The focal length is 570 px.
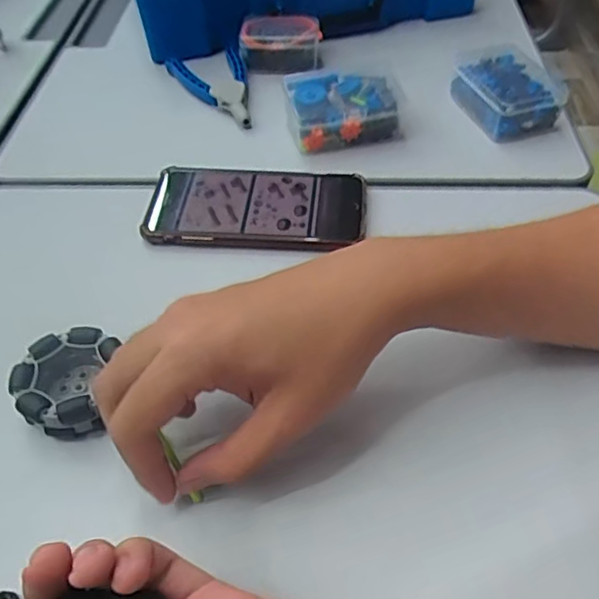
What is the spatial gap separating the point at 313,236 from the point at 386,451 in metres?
0.169

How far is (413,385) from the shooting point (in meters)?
0.334

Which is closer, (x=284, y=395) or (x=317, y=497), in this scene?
(x=284, y=395)

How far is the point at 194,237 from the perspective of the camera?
0.414m

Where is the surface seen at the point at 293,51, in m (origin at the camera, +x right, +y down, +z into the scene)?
(-0.005, -0.234, 0.563)

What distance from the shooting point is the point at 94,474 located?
30.3 cm

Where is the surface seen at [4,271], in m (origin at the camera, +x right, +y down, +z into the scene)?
(-0.200, -0.018, 0.406)

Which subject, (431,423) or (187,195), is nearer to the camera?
(431,423)

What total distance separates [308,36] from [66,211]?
0.913 ft

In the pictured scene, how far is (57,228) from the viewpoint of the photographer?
43.5cm

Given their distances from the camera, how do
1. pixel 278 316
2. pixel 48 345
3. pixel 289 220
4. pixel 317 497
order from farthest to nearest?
1. pixel 289 220
2. pixel 48 345
3. pixel 317 497
4. pixel 278 316

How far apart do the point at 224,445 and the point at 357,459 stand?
0.250ft

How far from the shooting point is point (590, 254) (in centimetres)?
29.9

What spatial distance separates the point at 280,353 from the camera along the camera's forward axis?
0.831 ft

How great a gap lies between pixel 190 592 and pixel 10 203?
1.113ft

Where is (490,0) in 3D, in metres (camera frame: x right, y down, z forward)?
(0.208, -0.322, 0.635)

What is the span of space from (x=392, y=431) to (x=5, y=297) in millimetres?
273

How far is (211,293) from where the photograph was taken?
276mm

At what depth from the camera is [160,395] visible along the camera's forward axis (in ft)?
0.804

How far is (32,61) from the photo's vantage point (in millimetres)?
627

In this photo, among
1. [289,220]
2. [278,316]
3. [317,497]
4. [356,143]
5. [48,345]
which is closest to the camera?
[278,316]

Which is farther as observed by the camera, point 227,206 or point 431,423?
point 227,206
